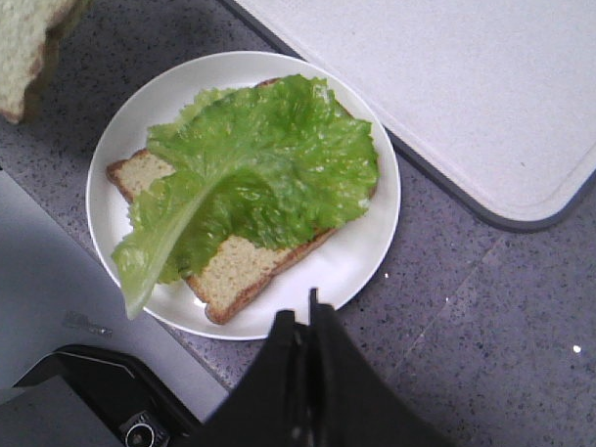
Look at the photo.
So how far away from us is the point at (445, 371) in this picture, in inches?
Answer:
10.9
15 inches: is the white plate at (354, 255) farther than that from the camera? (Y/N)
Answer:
N.
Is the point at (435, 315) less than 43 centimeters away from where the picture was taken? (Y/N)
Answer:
Y.
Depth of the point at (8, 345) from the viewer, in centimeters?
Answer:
107.4
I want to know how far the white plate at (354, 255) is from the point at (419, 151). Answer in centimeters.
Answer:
8.4
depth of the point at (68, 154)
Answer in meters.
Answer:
0.307
